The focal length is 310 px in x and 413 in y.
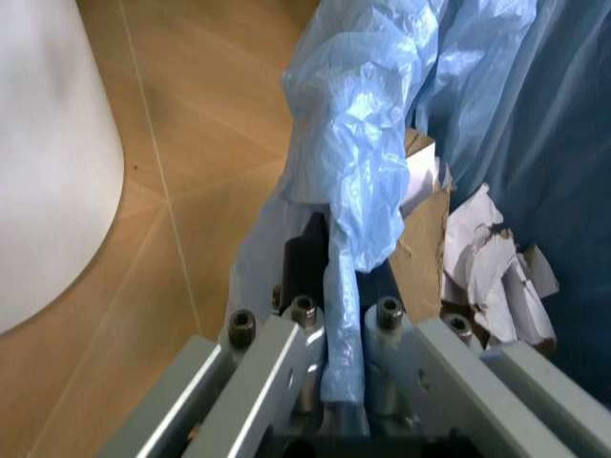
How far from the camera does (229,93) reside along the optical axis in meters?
0.556

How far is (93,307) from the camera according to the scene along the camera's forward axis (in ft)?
1.290

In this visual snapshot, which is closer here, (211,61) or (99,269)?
(99,269)

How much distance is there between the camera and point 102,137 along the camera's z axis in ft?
1.208

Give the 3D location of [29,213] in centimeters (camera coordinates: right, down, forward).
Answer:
(-24.9, -1.2, 28.0)

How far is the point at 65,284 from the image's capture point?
38.0cm

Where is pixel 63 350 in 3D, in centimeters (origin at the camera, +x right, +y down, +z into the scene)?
(-28.7, 10.8, 36.9)

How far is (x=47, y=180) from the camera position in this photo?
11.14 inches

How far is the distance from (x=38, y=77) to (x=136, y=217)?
8.72 inches

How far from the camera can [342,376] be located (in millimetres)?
91

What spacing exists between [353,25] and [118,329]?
40.1 cm

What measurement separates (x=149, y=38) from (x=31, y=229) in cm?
37.4

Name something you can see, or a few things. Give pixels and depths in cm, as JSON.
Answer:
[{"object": "crinkled blue bag", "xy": [368, 124], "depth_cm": 11.0}]

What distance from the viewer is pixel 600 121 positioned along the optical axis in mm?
166

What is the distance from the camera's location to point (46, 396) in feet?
1.145

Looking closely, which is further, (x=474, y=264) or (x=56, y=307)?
(x=56, y=307)

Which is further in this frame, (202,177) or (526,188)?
(202,177)

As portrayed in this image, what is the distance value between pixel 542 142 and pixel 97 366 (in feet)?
1.527
